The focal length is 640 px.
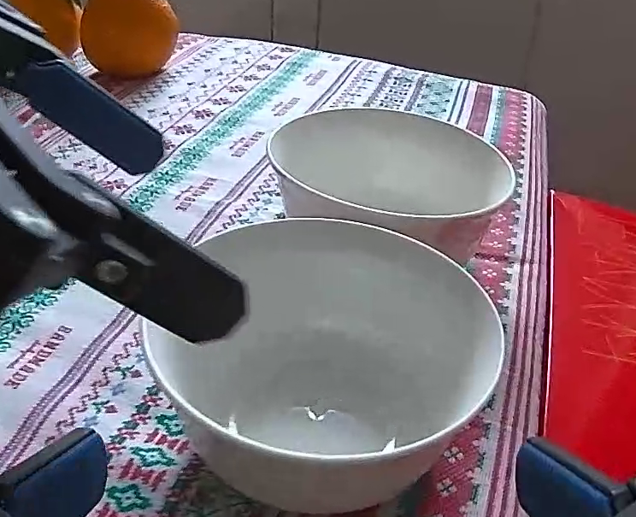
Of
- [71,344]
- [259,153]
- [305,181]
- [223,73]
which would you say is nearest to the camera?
[71,344]

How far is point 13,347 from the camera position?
0.239m

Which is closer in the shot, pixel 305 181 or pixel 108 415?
pixel 108 415

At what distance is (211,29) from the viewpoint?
44.70 inches

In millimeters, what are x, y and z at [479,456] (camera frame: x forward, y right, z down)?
(212, 57, 69)

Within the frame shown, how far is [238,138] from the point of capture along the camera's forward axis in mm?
412

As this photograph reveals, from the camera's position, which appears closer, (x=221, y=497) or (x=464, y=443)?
(x=221, y=497)

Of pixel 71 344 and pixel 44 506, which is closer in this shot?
pixel 44 506

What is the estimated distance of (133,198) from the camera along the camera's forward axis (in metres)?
0.339

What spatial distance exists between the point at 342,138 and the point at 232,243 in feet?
0.397

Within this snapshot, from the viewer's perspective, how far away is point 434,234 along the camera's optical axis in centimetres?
24.3

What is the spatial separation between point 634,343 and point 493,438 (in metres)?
0.113

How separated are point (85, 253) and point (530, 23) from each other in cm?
104.5

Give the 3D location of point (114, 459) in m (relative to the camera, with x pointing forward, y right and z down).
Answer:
(0.199, -0.069, 0.067)

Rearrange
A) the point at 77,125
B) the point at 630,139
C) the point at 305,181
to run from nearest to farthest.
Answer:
the point at 77,125, the point at 305,181, the point at 630,139

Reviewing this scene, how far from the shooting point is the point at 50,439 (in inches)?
8.04

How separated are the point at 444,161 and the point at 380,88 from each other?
0.214 m

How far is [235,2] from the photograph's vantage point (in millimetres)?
1100

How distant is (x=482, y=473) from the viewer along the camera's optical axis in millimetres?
206

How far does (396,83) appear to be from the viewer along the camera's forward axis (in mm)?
518

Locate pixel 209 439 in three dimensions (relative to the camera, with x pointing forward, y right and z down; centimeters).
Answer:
(15.4, -2.7, 4.5)

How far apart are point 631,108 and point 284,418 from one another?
3.363ft
